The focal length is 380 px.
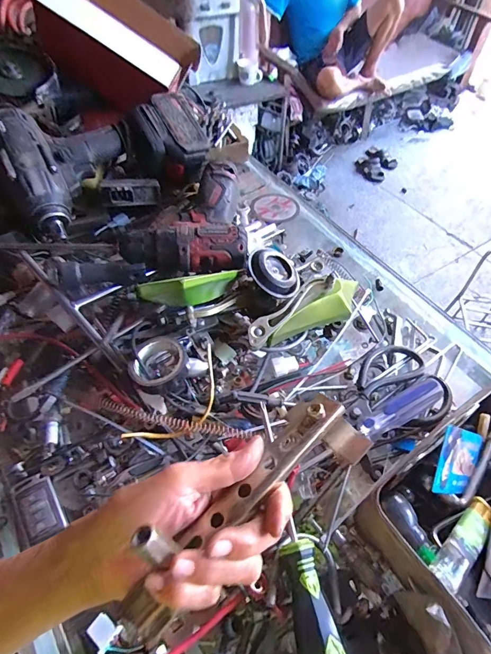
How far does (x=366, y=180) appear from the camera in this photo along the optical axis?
245.4cm

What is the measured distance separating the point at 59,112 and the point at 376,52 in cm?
234.0

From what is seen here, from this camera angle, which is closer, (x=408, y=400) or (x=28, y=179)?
(x=408, y=400)

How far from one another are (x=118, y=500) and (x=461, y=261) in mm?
2220

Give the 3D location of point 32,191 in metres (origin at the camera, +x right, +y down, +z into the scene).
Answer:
(-0.251, -0.160, 0.477)

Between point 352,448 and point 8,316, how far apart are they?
0.407 meters

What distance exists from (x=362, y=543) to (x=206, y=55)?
233.5 cm

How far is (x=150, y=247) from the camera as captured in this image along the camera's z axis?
0.432 meters

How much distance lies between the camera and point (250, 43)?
6.162 feet

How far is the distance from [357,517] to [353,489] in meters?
0.028

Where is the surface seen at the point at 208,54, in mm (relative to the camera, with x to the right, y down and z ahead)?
(-179, -1397, 2024)

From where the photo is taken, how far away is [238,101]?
2.042 metres

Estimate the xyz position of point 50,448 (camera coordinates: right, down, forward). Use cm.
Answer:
(-18.3, 11.6, 36.7)

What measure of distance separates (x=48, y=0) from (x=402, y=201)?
2.169m

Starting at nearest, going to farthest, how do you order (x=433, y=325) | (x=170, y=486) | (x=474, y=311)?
(x=170, y=486)
(x=433, y=325)
(x=474, y=311)

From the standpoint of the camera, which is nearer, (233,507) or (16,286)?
(233,507)

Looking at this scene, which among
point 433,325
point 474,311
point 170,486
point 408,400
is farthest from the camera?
point 474,311

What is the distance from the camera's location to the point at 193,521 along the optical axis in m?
0.239

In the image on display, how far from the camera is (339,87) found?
2.288 m

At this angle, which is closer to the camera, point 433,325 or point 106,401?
point 106,401

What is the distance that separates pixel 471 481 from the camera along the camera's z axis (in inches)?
12.67

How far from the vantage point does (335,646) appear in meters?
0.249

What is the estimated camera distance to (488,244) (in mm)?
2104
